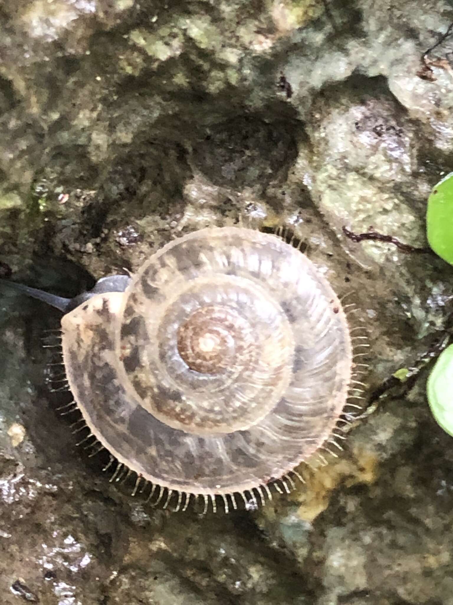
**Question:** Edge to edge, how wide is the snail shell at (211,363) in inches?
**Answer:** 0.7 inches

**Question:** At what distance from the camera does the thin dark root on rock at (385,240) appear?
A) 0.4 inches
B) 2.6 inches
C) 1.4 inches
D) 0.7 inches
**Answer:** B

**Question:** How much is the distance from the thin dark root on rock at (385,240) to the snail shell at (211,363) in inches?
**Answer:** 0.6 inches

